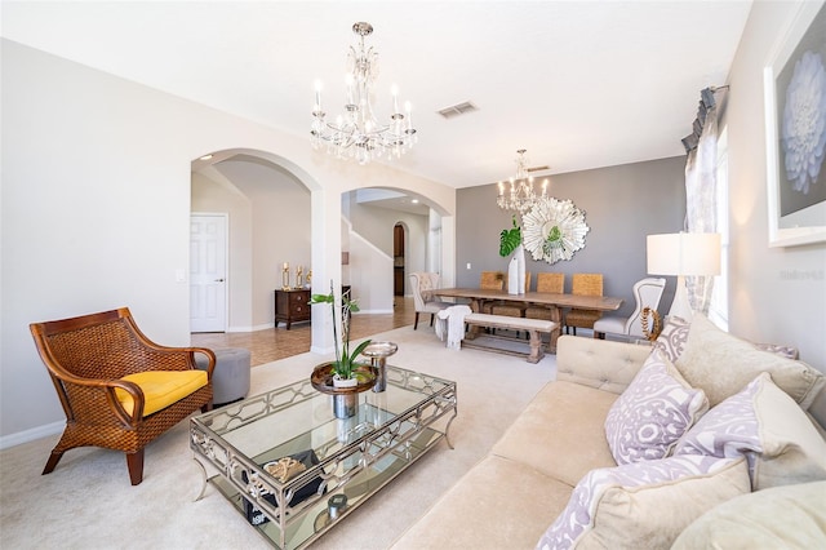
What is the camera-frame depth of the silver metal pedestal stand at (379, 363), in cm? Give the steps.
Edges: (389, 341), (374, 392)
Real size parallel to the image plane ≈ 36.7 cm
Size in the image = √((389 − 374)² + (392 − 341)²) = 53 px
Focal length ≈ 320 px
Distance = focal length × real size / size in the image = 320 × 36.7 / 53 = 221.6 cm
